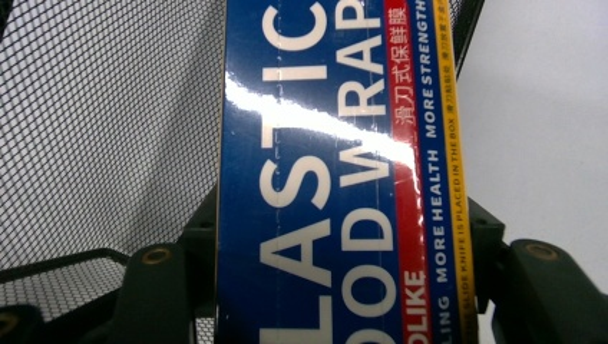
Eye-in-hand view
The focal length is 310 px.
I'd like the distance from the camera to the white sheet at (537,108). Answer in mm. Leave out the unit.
186
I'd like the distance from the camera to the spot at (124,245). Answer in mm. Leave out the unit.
223
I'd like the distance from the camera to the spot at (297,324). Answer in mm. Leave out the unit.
64
